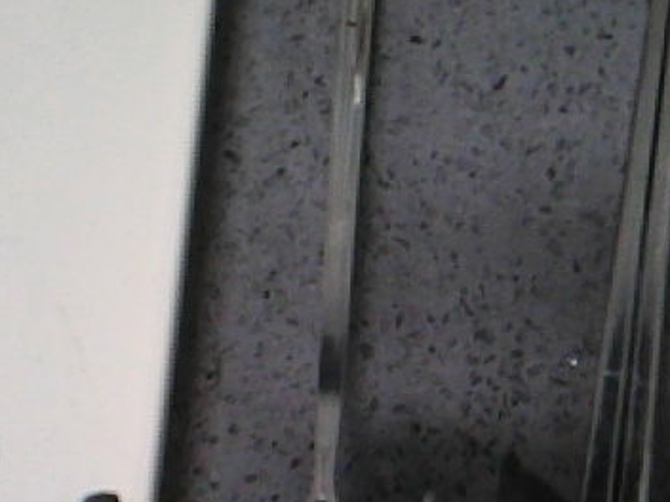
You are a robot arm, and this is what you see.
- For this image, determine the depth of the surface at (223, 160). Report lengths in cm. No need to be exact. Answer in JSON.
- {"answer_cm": 21}
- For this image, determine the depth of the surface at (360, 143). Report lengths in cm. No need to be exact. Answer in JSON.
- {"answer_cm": 21}
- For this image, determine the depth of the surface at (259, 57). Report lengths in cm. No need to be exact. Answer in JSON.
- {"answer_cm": 22}
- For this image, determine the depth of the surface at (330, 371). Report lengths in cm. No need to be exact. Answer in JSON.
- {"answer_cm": 19}
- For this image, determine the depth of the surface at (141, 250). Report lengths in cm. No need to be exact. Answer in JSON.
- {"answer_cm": 21}
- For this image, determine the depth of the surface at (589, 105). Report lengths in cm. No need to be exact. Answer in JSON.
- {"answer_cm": 21}
